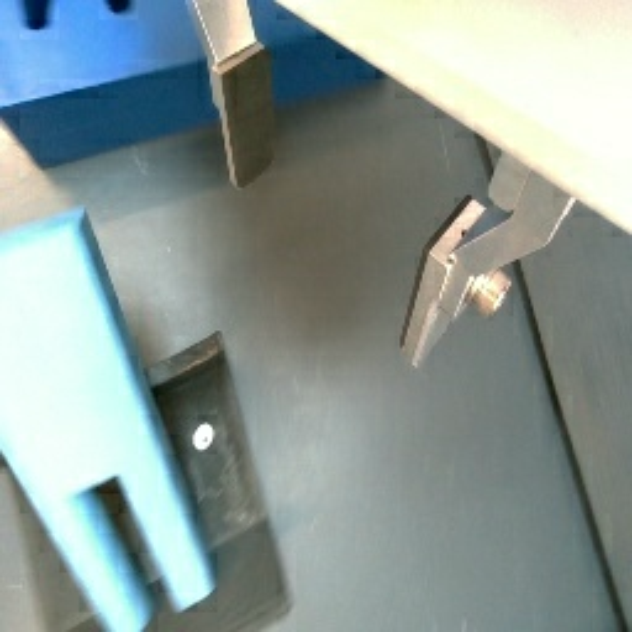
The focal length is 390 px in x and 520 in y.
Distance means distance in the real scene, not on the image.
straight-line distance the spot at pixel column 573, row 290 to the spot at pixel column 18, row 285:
11.8 in
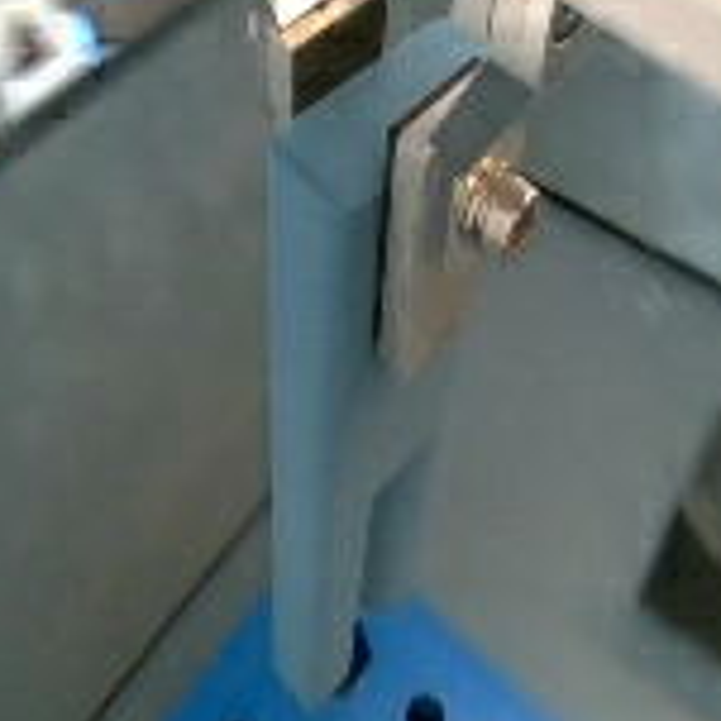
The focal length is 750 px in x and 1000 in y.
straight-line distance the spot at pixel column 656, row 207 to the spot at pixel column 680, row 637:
10.8 in
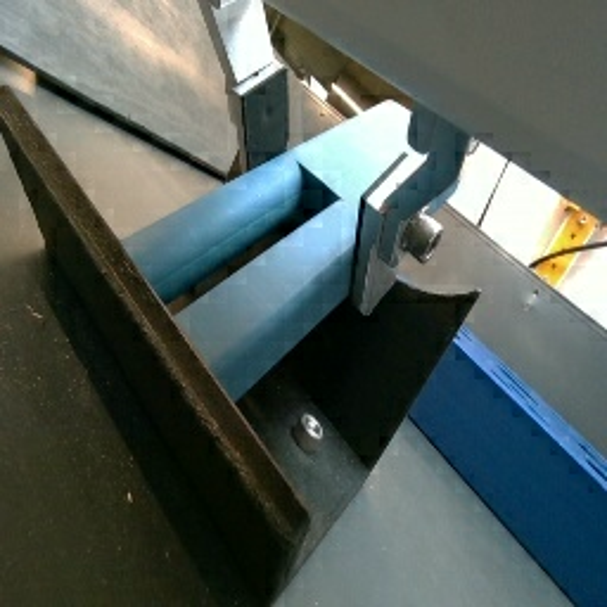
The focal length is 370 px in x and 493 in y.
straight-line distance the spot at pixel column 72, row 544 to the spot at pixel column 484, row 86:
3.9 in
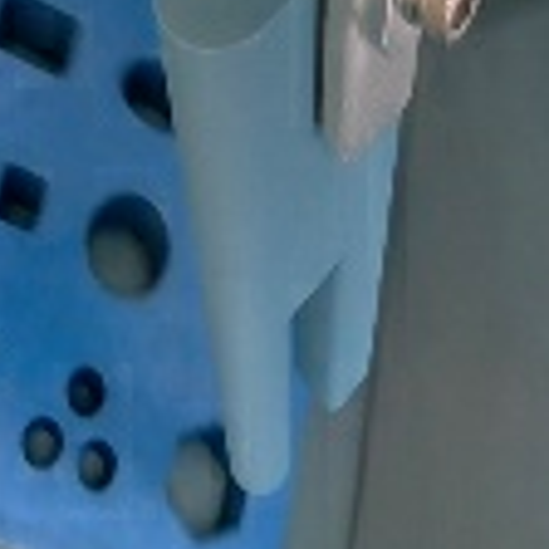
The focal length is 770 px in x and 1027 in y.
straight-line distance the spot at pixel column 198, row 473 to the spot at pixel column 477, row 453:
6.0 in
